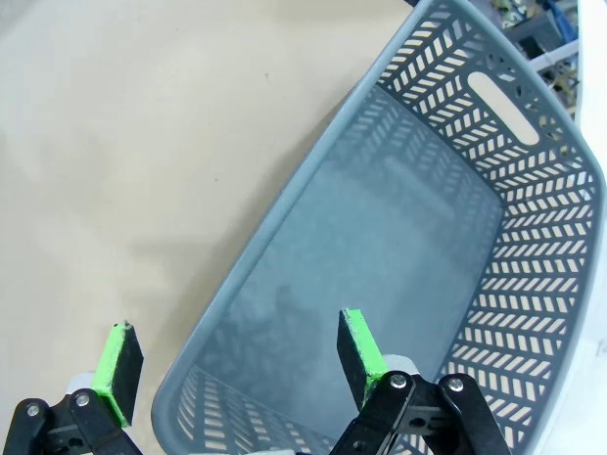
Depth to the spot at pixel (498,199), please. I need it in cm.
~32.8cm
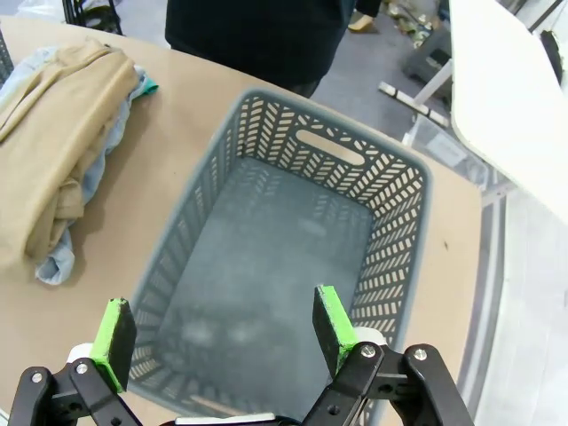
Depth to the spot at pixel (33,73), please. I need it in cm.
~27.3cm
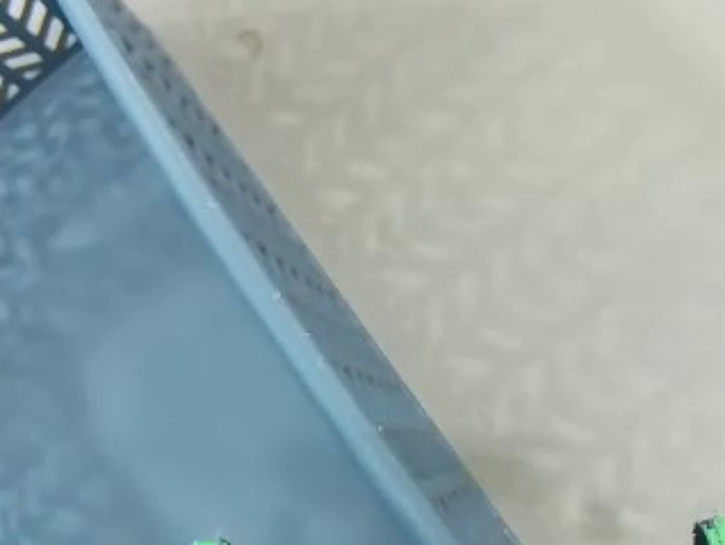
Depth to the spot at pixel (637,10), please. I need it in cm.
~25.3cm
